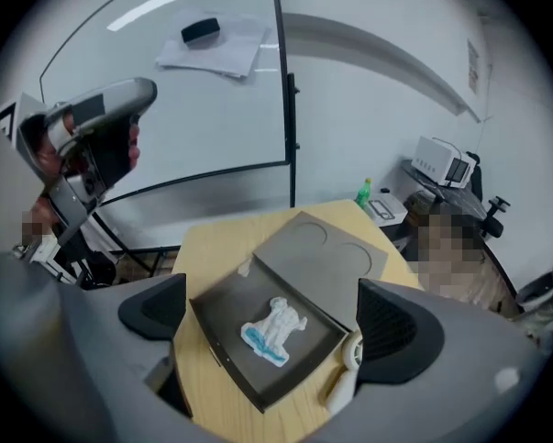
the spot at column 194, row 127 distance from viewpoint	37.3cm
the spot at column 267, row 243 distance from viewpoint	31.3cm
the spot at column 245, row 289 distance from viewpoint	28.0cm
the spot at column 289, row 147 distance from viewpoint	48.5cm
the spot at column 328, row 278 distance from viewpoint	24.1cm
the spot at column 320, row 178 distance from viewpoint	96.0cm
